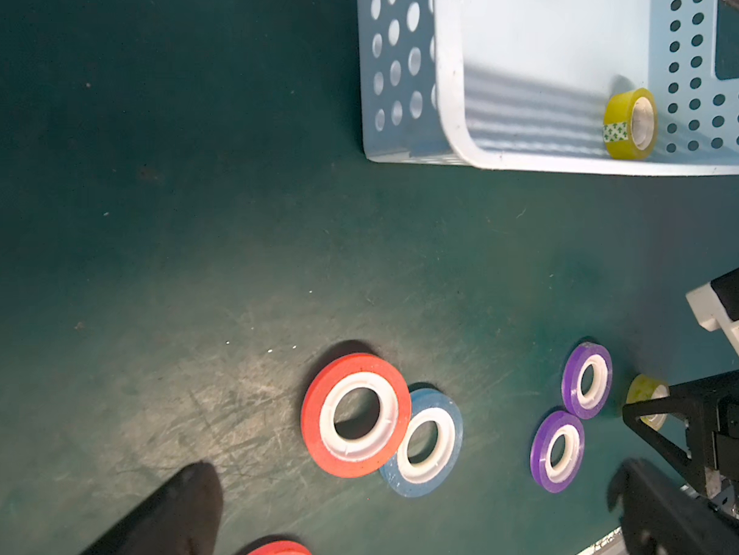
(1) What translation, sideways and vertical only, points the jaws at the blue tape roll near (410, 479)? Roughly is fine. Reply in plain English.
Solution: Centering the claw on the blue tape roll near (410, 479) means moving it 1 centimetre left and 13 centimetres down.
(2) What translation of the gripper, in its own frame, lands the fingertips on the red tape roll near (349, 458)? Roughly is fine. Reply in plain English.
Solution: Using the gripper's own axes, the move from the fingertips to the red tape roll near (349, 458) is 3 centimetres left, 10 centimetres down and 7 centimetres forward.
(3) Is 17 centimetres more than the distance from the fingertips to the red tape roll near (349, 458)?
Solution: Yes
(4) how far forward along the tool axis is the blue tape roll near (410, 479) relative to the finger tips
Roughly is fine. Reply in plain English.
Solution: For the fingertips to be even with the blue tape roll near (410, 479), the arm must advance 8 centimetres.
